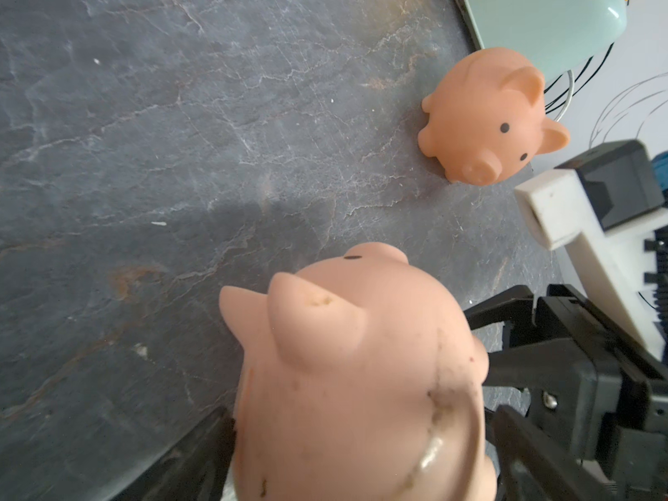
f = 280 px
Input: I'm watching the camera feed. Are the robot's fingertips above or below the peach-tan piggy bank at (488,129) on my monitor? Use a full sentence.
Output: The robot's fingertips appear below the peach-tan piggy bank at (488,129) in the photo.
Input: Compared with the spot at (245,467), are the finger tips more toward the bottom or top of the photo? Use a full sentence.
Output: The finger tips are nearer the top of the photo than the spot at (245,467).
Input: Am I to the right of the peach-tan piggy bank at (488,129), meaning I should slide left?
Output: No.
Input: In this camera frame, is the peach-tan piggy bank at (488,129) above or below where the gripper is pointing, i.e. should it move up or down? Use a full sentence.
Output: As shown by the wrist cam, the gripper reaches the peach-tan piggy bank at (488,129) in aim by moving up.
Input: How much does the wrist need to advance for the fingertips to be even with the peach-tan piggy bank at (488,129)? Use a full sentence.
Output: Looking down the gripper's axis, the fingertips are behind the peach-tan piggy bank at (488,129) by 18.9 cm.
